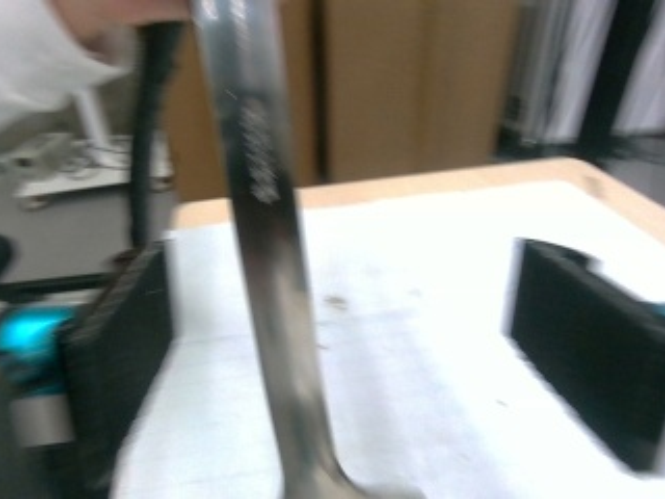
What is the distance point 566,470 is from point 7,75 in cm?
38.5

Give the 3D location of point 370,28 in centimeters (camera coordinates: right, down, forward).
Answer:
(13.8, -81.3, 166.8)

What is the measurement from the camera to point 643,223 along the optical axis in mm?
545

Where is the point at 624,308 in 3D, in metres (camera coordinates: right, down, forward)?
(0.046, 0.009, 0.075)

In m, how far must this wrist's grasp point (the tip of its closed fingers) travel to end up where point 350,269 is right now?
0.343

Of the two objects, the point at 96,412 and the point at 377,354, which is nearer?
the point at 96,412

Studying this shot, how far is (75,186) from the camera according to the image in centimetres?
185.4

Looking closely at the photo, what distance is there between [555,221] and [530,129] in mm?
1758

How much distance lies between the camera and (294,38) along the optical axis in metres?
1.584

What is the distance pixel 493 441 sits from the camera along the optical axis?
0.967 feet

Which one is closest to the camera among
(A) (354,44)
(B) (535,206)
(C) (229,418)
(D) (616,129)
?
(C) (229,418)

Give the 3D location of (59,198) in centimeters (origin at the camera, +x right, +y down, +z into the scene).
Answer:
(-124.4, -23.2, 195.2)

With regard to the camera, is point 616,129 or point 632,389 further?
point 616,129

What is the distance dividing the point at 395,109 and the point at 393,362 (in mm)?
1655

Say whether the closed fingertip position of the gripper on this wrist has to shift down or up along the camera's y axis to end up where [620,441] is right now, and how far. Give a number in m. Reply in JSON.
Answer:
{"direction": "down", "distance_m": 0.024}

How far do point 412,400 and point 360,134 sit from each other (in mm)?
1649

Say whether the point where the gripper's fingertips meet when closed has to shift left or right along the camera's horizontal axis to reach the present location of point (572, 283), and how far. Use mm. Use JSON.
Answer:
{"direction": "right", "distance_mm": 43}

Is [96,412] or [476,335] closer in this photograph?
[96,412]

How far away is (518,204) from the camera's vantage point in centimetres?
55.7

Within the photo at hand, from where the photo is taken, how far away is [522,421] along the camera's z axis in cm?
30.8

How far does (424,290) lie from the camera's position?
0.425 meters

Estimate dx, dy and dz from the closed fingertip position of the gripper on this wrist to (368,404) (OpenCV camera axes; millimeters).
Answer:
(25, 102, 207)

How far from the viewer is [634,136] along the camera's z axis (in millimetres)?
2251

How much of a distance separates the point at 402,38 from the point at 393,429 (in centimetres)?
170.2

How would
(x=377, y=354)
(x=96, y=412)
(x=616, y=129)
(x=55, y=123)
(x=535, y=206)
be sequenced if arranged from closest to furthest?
1. (x=96, y=412)
2. (x=377, y=354)
3. (x=535, y=206)
4. (x=616, y=129)
5. (x=55, y=123)

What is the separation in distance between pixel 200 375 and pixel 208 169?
1.532m

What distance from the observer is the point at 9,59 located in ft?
0.710
